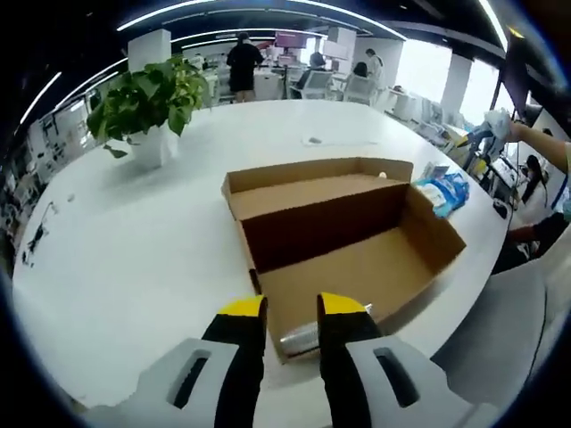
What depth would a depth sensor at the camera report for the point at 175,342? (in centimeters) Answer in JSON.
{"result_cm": 16.3}
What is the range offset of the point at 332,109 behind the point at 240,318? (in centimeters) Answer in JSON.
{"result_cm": 80.0}
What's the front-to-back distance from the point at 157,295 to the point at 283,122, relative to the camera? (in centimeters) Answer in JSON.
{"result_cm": 45.7}
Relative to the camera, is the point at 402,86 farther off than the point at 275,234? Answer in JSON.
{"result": true}
